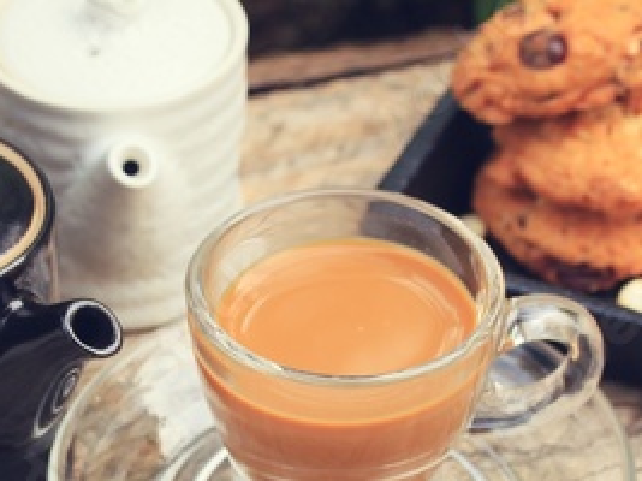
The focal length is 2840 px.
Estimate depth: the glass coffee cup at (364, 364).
583 mm
